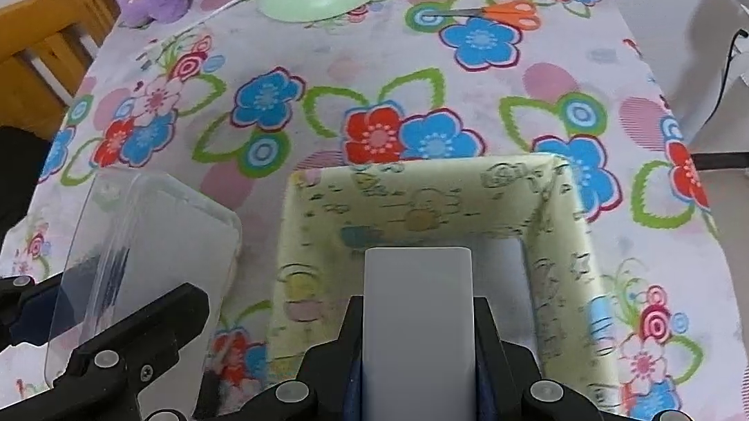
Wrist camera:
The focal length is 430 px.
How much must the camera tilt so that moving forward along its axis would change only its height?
roughly 29°
